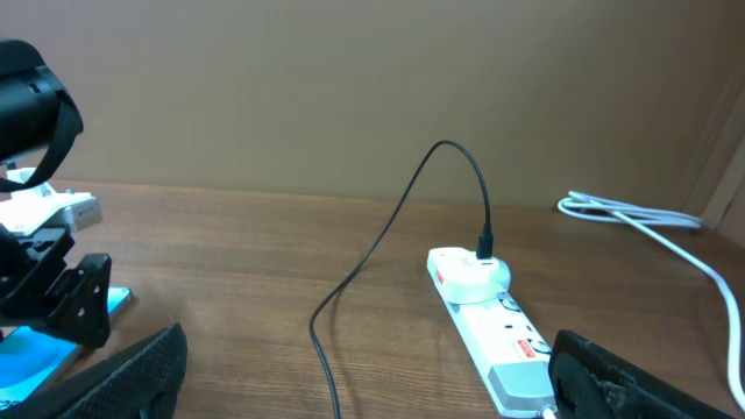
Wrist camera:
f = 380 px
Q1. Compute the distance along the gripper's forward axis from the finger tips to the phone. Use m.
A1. 0.146 m

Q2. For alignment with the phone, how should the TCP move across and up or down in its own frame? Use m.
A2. 0.261 m left; 0.156 m down

